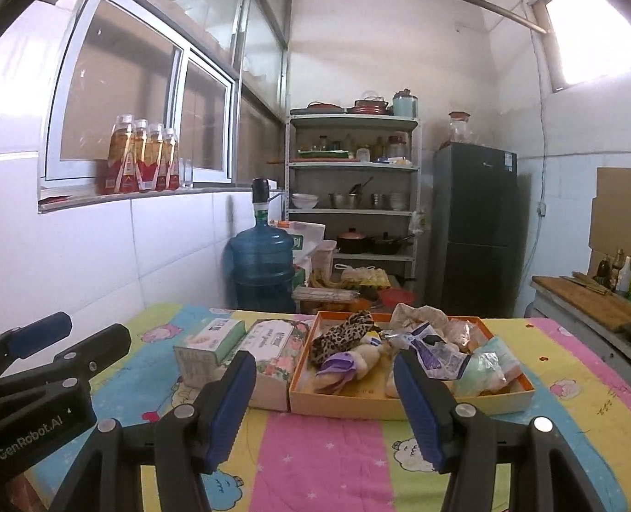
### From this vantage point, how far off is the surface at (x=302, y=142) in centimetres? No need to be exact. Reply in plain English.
The surface at (x=302, y=142) sits 231 cm from the camera.

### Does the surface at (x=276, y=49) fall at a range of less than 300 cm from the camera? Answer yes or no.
yes

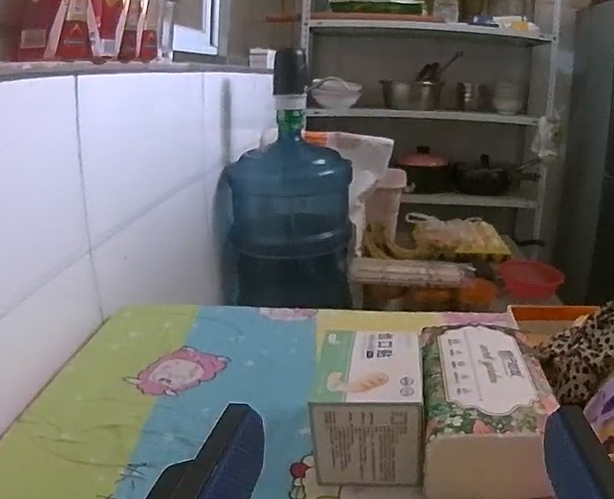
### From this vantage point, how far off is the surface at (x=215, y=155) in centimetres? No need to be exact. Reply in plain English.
The surface at (x=215, y=155) sits 104 cm from the camera.

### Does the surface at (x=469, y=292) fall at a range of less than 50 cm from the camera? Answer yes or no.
no

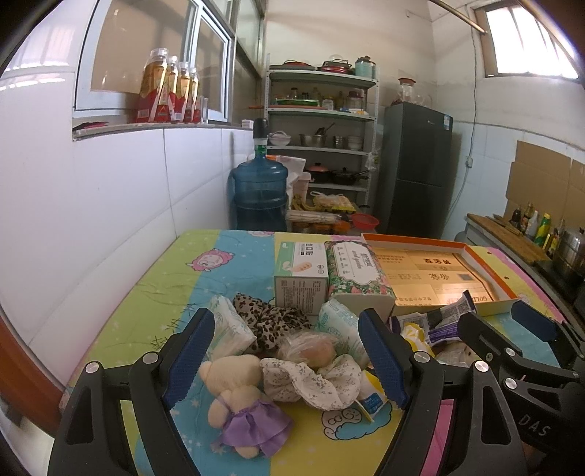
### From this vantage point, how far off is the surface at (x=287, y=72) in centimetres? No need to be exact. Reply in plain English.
The surface at (x=287, y=72) sits 152 cm from the camera.

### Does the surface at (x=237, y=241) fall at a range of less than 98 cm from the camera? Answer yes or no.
yes

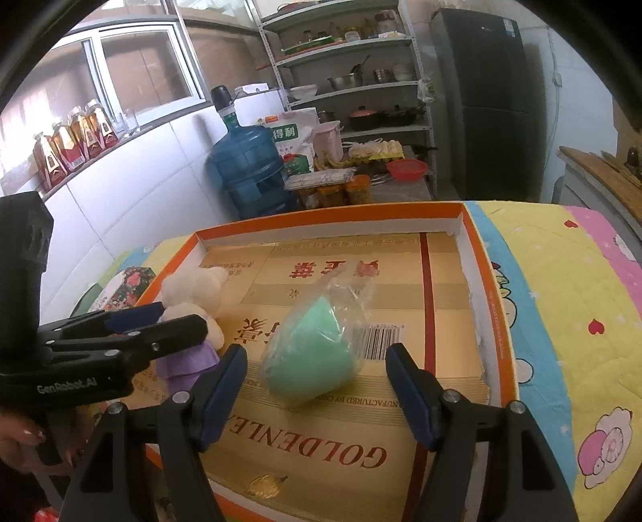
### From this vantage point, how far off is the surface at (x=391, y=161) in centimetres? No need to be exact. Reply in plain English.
The surface at (x=391, y=161) sits 110 cm from the camera.

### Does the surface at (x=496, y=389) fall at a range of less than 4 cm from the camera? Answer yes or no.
no

